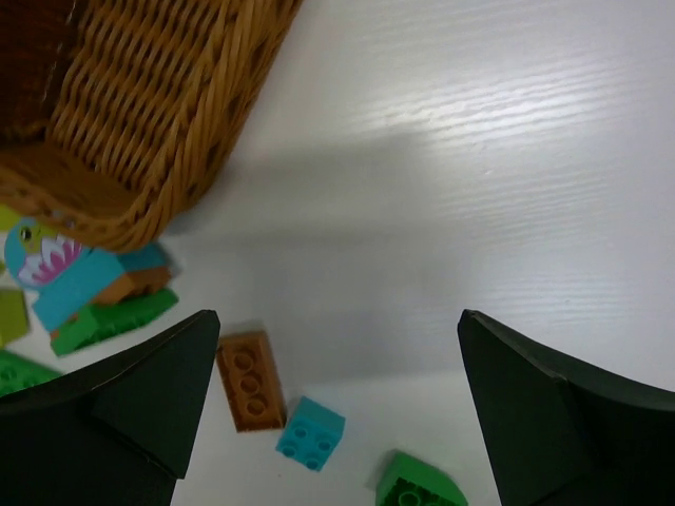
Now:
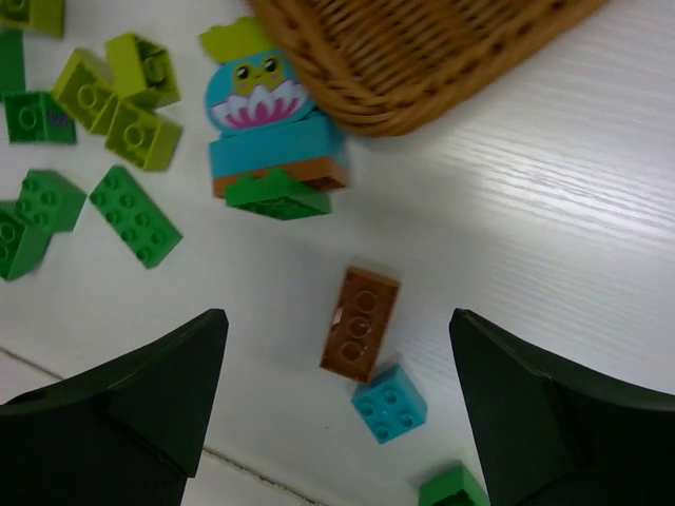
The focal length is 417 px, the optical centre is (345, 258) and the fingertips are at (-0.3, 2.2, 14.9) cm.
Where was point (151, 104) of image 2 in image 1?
out of view
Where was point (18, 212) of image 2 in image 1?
out of view
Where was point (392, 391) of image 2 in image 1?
[299, 426]
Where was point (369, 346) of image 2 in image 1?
[268, 394]
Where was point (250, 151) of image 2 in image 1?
[64, 297]
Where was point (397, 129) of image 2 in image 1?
[147, 236]
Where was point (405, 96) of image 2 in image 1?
[136, 208]
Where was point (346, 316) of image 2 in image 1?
[234, 381]
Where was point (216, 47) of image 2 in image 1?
out of view
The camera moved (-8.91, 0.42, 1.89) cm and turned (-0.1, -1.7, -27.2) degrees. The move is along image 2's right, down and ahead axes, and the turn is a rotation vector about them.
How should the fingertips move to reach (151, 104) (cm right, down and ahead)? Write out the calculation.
Same point in image 1: out of view, so can't triangulate
Depth ≈ 24.9 cm
Right of the camera ≈ -11.7 cm
Down from the camera ≈ -9.3 cm
From the fingertips = (right, down, depth) − fingertips = (-11.7, -9.3, 24.9) − (-0.3, 2.2, 14.9) = (-11.4, -11.5, 10.0) cm
Between the fingers? no
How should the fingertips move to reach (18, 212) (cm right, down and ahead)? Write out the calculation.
Same point in image 1: out of view, so can't triangulate
Depth ≈ 27.4 cm
Right of the camera ≈ -21.8 cm
Down from the camera ≈ -3.1 cm
From the fingertips = (right, down, depth) − fingertips = (-21.8, -3.1, 27.4) − (-0.3, 2.2, 14.9) = (-21.5, -5.3, 12.5) cm
Between the fingers? no
